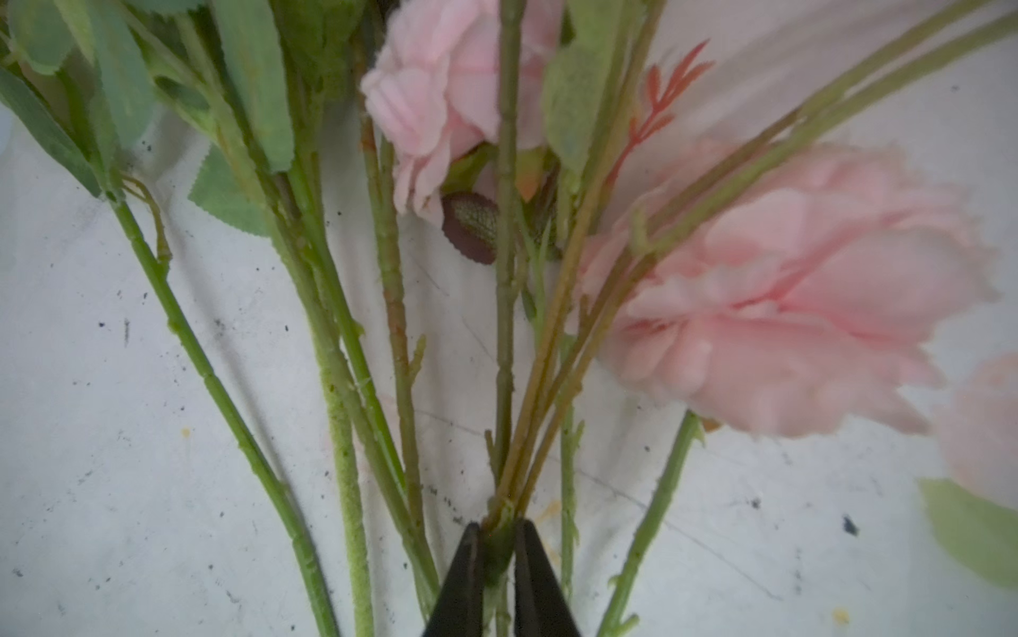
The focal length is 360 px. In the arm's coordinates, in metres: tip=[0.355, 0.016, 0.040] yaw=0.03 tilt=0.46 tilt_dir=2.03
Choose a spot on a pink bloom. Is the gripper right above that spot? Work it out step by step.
Pink bloom: pixel (429, 87)
Spot straight below the gripper: (501, 536)
Gap right in the picture ≈ -0.015 m
Gap up in the picture ≈ 0.103 m
Picture right, in the arm's axes = (cos(yaw), sin(yaw)) = (cos(0.03), sin(0.03)) = (1.000, 0.030)
Picture up, in the arm's axes = (-sin(yaw), cos(yaw)) = (-0.030, 1.000)
Move = gap right · picture right + gap up · picture up = -0.015 · (1.000, 0.030) + 0.103 · (-0.030, 1.000) = (-0.018, 0.103) m
Goal = tip + move = (0.355, 0.016) + (-0.018, 0.103) = (0.337, 0.119) m
Length of the move = √((-0.018)² + 0.103²) = 0.105 m
Lined up (within 0.02 m)? 0.105 ≥ 0.02, so no
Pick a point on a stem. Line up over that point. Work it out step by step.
Stem: pixel (687, 434)
Spot straight below the gripper: (501, 536)
Gap right in the picture ≈ 0.054 m
Gap up in the picture ≈ 0.020 m
Picture right, in the arm's axes = (cos(yaw), sin(yaw)) = (cos(0.03), sin(0.03)) = (1.000, 0.030)
Picture up, in the arm's axes = (-sin(yaw), cos(yaw)) = (-0.030, 1.000)
Move = gap right · picture right + gap up · picture up = 0.054 · (1.000, 0.030) + 0.020 · (-0.030, 1.000) = (0.053, 0.022) m
Goal = tip + move = (0.355, 0.016) + (0.053, 0.022) = (0.408, 0.038) m
Length of the move = √(0.053² + 0.022²) = 0.057 m
Lined up before moving (within 0.02 m)? 0.057 ≥ 0.02, so no
